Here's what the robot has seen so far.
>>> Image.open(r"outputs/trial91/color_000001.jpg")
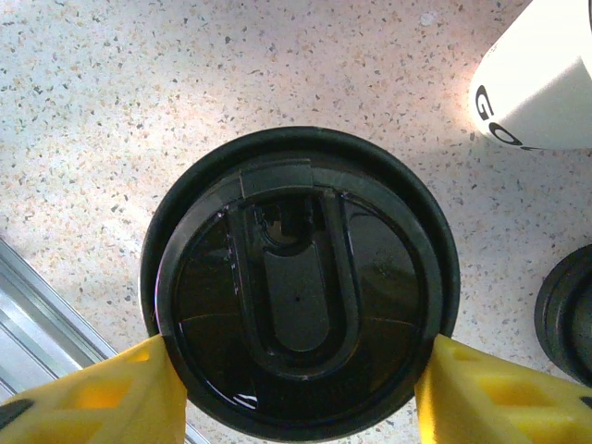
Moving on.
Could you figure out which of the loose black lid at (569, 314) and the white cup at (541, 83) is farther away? The loose black lid is more distant.
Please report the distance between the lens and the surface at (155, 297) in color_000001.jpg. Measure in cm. Close to 8.6 centimetres.
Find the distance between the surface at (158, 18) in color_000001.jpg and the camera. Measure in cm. About 21.5 centimetres from the camera.
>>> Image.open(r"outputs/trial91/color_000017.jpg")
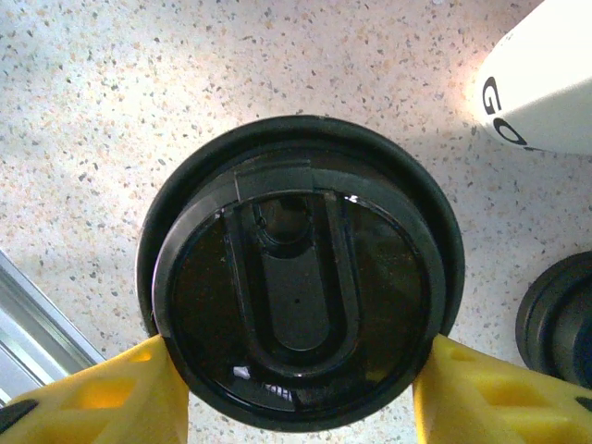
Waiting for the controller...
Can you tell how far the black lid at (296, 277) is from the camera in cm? It's about 8.2 centimetres away.
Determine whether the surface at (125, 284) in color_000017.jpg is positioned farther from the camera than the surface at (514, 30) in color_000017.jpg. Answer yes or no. yes
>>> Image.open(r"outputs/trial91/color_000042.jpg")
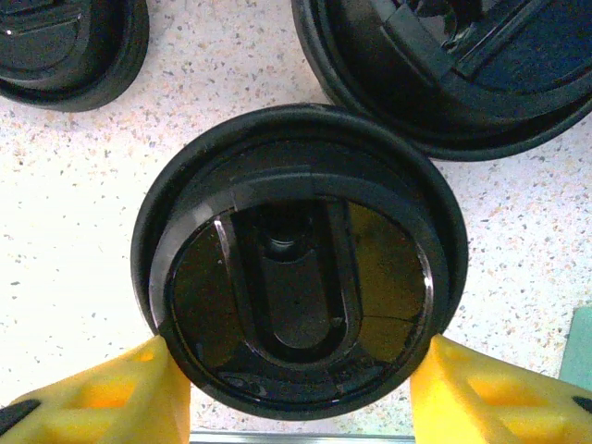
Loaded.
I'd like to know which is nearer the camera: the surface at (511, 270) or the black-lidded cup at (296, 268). The black-lidded cup at (296, 268) is in front.
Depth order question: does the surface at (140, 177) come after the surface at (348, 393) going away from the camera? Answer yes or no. yes
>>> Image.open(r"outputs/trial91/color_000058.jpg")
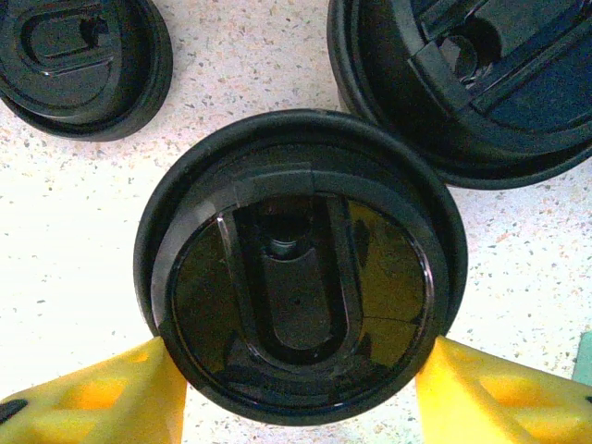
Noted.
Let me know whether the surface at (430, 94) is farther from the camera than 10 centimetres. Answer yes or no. no
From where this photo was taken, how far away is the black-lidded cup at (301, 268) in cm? The camera is 8.1 centimetres from the black-lidded cup at (301, 268).
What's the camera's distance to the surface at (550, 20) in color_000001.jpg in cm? Estimated at 11.8 centimetres.
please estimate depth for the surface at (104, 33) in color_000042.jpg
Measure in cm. Maybe 15.9 centimetres.
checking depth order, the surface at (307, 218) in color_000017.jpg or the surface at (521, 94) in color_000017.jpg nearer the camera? The surface at (307, 218) in color_000017.jpg is closest.
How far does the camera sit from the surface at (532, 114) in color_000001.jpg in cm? I'd estimate 14.8 centimetres.
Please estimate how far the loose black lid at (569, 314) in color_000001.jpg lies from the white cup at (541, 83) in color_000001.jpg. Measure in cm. approx 13.6 centimetres
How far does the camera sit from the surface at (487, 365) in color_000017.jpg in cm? Maybe 7.5 centimetres.
